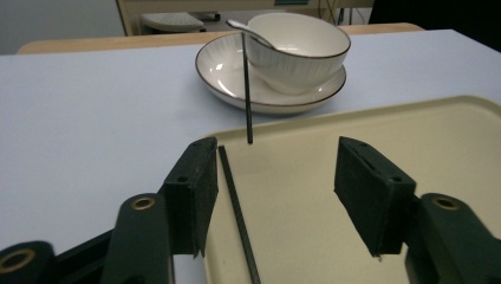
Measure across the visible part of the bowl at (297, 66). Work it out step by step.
True size ≈ 10.0 cm
Edges: (245, 46), (342, 62)
Apparent size = √((342 − 245)² + (62 − 46)²) = 98 px
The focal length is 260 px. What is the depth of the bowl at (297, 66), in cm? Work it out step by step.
Distance = focal length × true size / apparent size = 260 × 10.0 / 98 = 26.5 cm
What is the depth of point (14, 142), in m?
0.23
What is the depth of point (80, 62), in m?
0.34
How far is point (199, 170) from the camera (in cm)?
7.7
